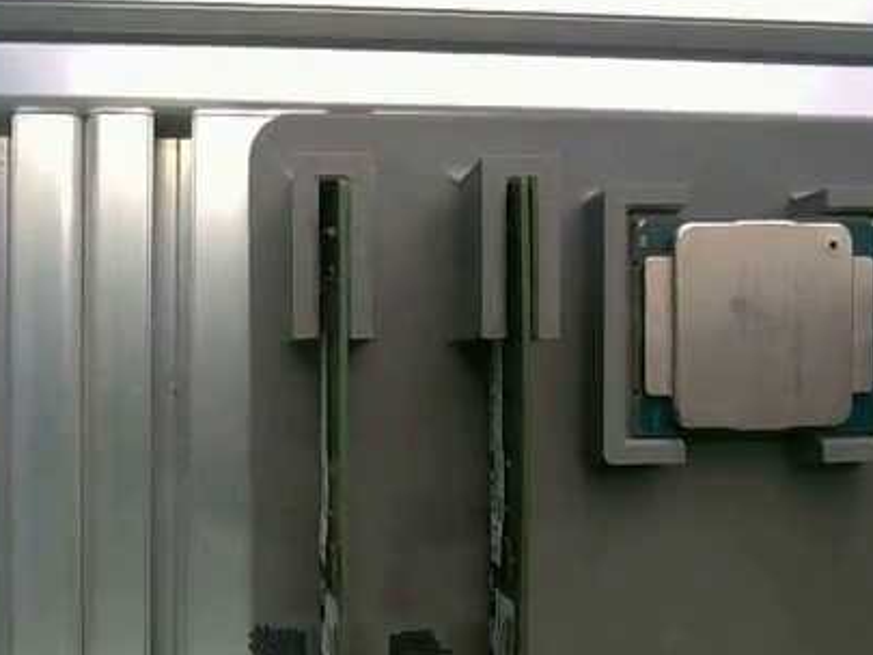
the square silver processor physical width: 4 cm.
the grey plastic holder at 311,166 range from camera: 16 cm.
